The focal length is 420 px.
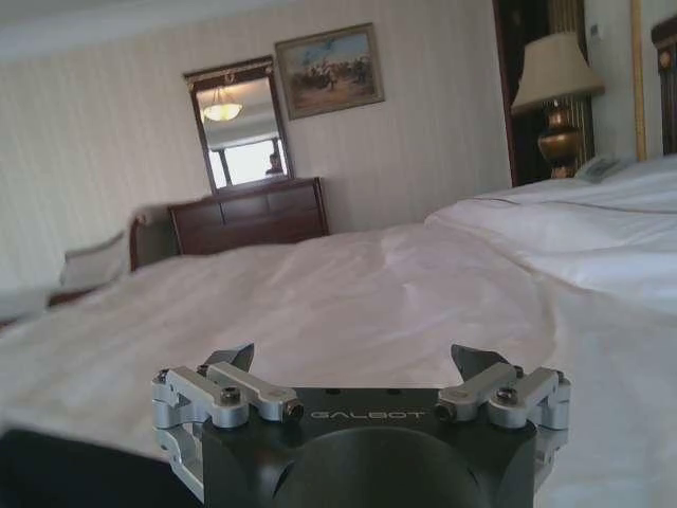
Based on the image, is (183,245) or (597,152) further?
(183,245)

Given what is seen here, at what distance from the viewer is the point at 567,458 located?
269 mm

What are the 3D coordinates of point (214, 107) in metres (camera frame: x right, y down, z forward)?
(-0.982, -1.232, 3.379)

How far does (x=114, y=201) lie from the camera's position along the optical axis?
11.692 ft

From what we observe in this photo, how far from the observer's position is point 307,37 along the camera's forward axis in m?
3.296

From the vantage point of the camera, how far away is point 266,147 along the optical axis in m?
3.447

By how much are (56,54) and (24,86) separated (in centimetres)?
38.4

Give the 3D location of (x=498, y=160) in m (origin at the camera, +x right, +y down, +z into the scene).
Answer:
(1.373, -0.814, 3.446)

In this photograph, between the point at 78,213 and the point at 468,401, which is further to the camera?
the point at 78,213

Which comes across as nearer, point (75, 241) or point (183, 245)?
point (183, 245)

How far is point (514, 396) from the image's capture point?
12.8cm

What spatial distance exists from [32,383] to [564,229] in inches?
34.42

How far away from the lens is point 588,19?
83.64 inches

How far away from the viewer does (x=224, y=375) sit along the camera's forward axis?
0.486ft

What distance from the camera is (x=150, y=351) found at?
0.592 m

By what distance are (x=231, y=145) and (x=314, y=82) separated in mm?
860

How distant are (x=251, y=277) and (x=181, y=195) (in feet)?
9.290

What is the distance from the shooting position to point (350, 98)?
3374mm

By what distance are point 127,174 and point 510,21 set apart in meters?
3.315

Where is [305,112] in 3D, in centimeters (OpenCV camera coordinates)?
(-23.8, -119.2, 339.8)

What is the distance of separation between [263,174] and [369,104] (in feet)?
3.431

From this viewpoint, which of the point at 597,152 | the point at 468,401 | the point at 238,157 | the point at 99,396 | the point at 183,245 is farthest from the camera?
the point at 238,157

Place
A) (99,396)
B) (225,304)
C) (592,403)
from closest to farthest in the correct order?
1. (592,403)
2. (99,396)
3. (225,304)
